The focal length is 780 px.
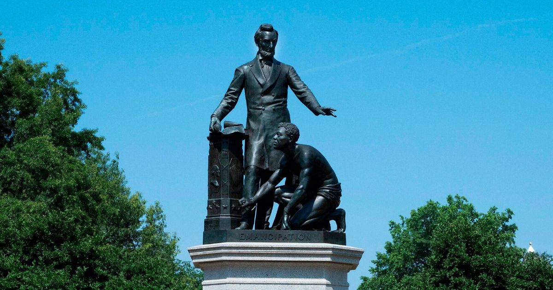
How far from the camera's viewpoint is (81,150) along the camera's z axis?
102 feet

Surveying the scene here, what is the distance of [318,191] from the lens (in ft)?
36.4

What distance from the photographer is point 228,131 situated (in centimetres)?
1122

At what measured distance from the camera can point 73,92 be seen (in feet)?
105

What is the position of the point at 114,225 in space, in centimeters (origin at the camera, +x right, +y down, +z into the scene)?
(-742, 370, 3556)

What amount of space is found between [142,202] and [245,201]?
30.6m

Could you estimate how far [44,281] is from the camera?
15133 millimetres

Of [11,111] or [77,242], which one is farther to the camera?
[11,111]

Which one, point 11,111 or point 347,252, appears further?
point 11,111

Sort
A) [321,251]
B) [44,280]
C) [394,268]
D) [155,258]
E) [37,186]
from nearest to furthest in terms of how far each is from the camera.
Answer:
[321,251], [44,280], [155,258], [37,186], [394,268]

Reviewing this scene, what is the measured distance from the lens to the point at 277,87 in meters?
11.8

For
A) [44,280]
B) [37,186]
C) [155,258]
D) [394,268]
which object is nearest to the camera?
[44,280]

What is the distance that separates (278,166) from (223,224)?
3.83 feet

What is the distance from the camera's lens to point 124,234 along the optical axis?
122ft

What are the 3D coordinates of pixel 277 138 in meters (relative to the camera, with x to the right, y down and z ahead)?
(0.01, -0.09, 10.88)

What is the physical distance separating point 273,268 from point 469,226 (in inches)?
387

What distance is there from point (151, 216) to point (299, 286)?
31197 mm

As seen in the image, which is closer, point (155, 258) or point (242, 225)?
point (242, 225)

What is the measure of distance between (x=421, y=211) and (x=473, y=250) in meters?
25.6

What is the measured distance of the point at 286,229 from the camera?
1075cm

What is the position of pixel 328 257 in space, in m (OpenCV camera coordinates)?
(0.69, 1.49, 10.31)

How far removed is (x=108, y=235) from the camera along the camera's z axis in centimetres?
3462

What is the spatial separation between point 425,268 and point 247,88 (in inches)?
387
